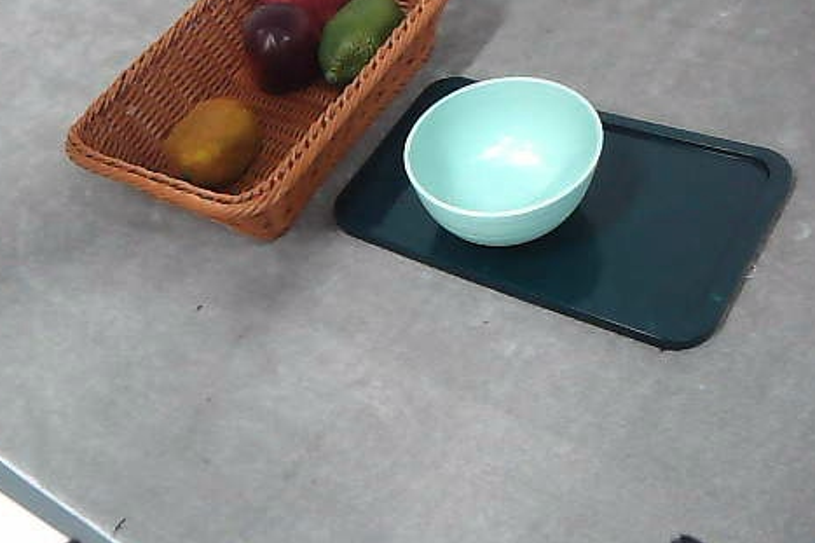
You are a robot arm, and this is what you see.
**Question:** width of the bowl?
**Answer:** Roughly 12.1 centimetres.

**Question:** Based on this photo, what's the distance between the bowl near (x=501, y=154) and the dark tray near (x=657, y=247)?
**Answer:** Roughly 12.2 centimetres.

